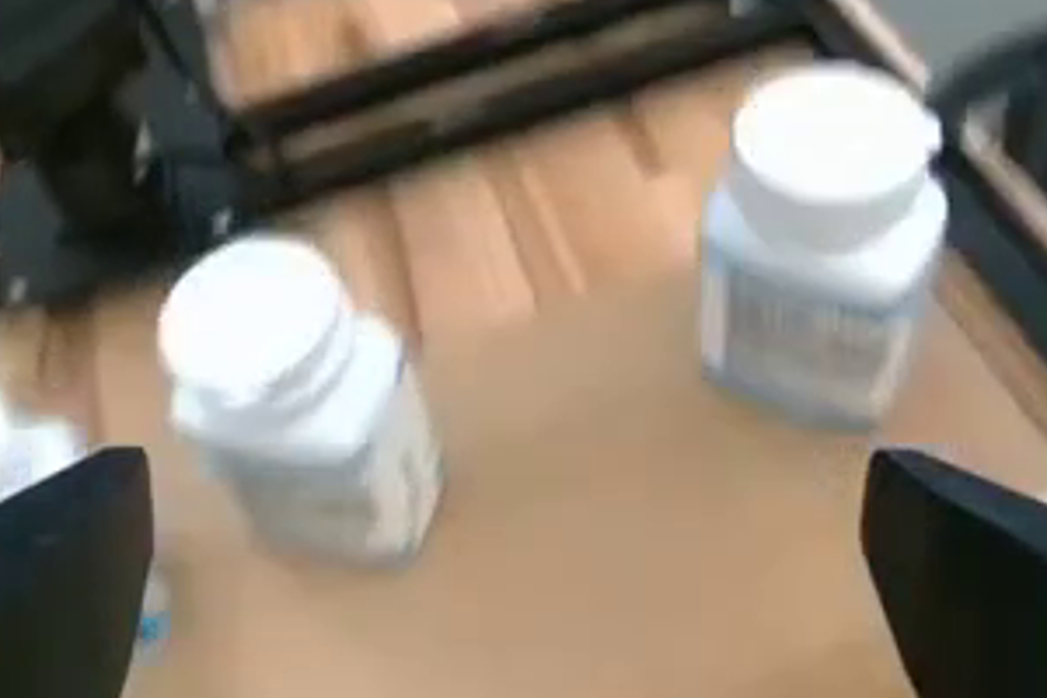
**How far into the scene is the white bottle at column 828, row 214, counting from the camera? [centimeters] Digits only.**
24.2

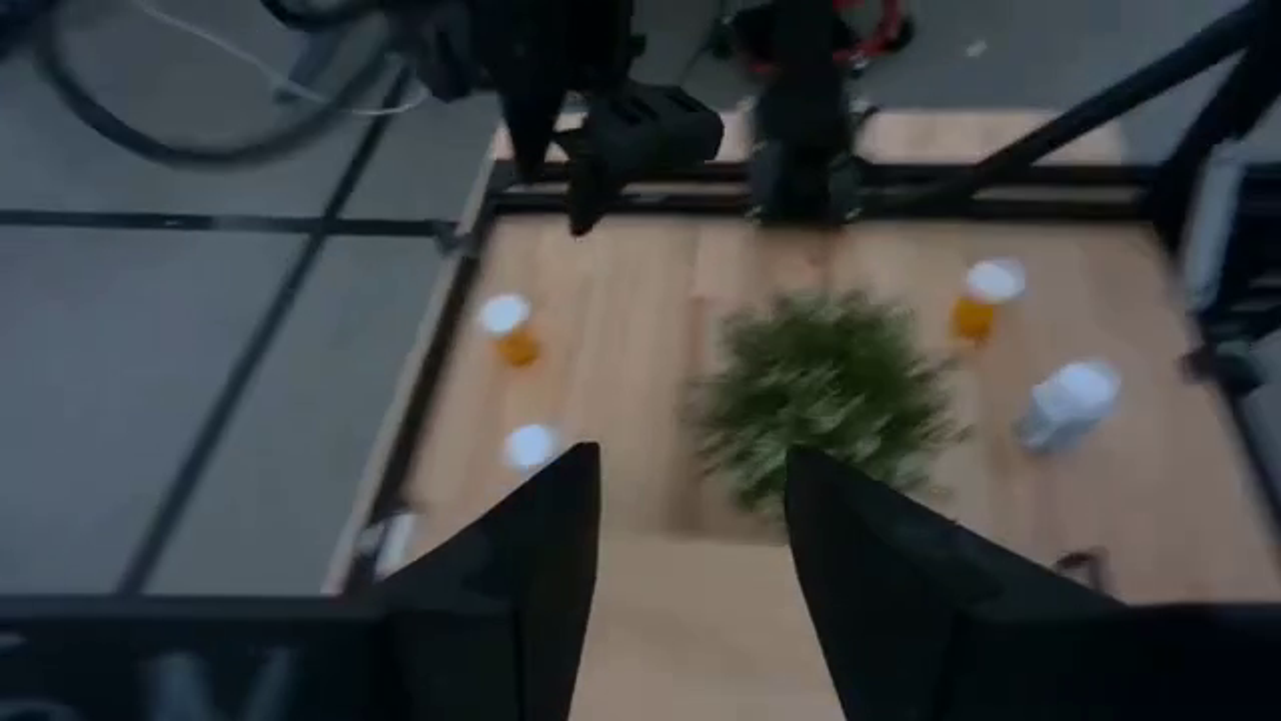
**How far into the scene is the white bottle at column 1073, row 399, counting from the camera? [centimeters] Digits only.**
50.5

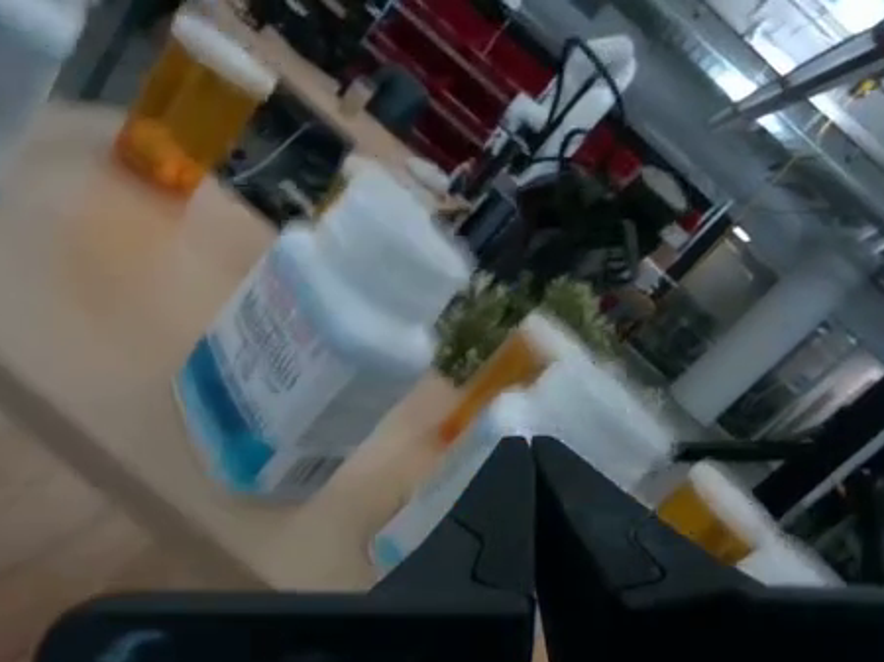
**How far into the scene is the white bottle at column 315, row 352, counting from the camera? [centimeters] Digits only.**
16.1

